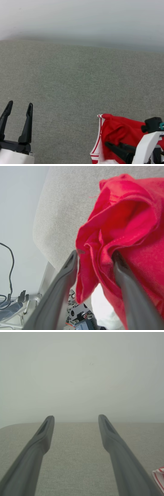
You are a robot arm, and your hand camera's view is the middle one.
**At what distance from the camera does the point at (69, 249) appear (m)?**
It's roughly 0.248 m from the lens.

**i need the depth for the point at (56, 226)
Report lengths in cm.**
30.5 cm.

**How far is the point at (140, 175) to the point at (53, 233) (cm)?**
It comes to 24.0 cm.

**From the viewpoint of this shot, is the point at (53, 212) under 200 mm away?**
no

